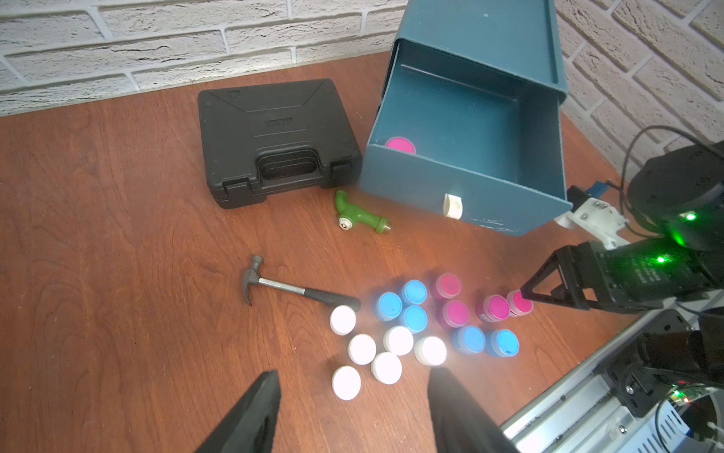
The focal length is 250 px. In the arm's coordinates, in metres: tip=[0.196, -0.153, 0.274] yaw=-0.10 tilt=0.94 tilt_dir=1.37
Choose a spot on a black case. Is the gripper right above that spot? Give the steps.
Black case: at (277, 137)
Where the gripper would land: (329, 371)
Error right in the image ≈ -0.096 m
Error up in the image ≈ 0.307 m
Image right, in the arm's axes = (cos(yaw), sin(yaw)) = (cos(-0.10), sin(-0.10)) = (0.995, -0.100)
Image up, in the arm's axes = (-sin(yaw), cos(yaw)) = (0.100, 0.995)
Move = error right · image right + error up · image up = -0.096 · (0.995, -0.100) + 0.307 · (0.100, 0.995) = (-0.065, 0.315) m
New position = tip + move = (0.196, -0.153) + (-0.065, 0.315) = (0.131, 0.162) m
Distance to move = √((-0.065)² + 0.315²) = 0.322 m
Lined up (within 0.02 m)? 0.322 ≥ 0.02, so no
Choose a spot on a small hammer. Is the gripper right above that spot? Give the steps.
Small hammer: at (333, 299)
Where the gripper would land: (329, 371)
Error right in the image ≈ 0.000 m
Error up in the image ≈ 0.085 m
Image right, in the arm's axes = (cos(yaw), sin(yaw)) = (cos(-0.10), sin(-0.10)) = (0.995, -0.100)
Image up, in the arm's axes = (-sin(yaw), cos(yaw)) = (0.100, 0.995)
Move = error right · image right + error up · image up = 0.000 · (0.995, -0.100) + 0.085 · (0.100, 0.995) = (0.009, 0.085) m
New position = tip + move = (0.196, -0.153) + (0.009, 0.085) = (0.205, -0.068) m
Distance to move = √(0.009² + 0.085²) = 0.085 m
Lined up (within 0.02 m)? 0.085 ≥ 0.02, so no
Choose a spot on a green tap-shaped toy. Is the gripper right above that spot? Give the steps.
Green tap-shaped toy: at (353, 214)
Where the gripper would land: (329, 371)
Error right in the image ≈ 0.028 m
Error up in the image ≈ 0.210 m
Image right, in the arm's axes = (cos(yaw), sin(yaw)) = (cos(-0.10), sin(-0.10)) = (0.995, -0.100)
Image up, in the arm's axes = (-sin(yaw), cos(yaw)) = (0.100, 0.995)
Move = error right · image right + error up · image up = 0.028 · (0.995, -0.100) + 0.210 · (0.100, 0.995) = (0.049, 0.206) m
New position = tip + move = (0.196, -0.153) + (0.049, 0.206) = (0.245, 0.053) m
Distance to move = √(0.049² + 0.206²) = 0.212 m
Lined up (within 0.02 m)? 0.212 ≥ 0.02, so no
